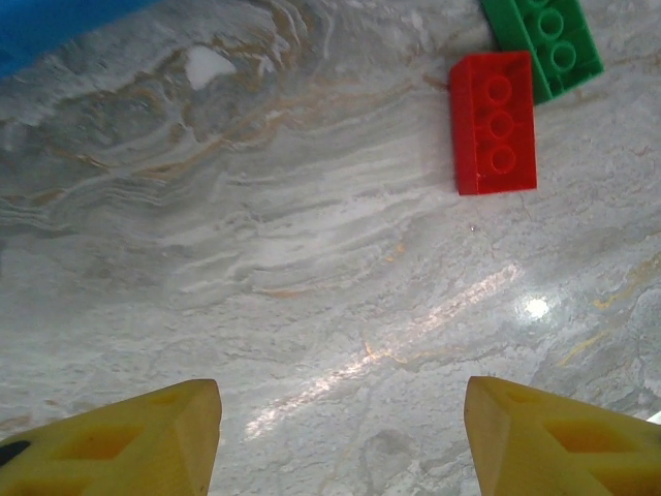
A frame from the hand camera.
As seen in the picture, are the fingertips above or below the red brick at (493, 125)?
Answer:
Below.
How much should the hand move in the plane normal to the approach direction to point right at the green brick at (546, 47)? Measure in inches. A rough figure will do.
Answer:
Right: 4 in and up: 3 in.
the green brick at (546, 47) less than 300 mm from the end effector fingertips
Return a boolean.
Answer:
True
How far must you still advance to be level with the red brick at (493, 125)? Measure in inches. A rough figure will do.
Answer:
Approx. 5 in.
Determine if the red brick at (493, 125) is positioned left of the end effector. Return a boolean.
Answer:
False
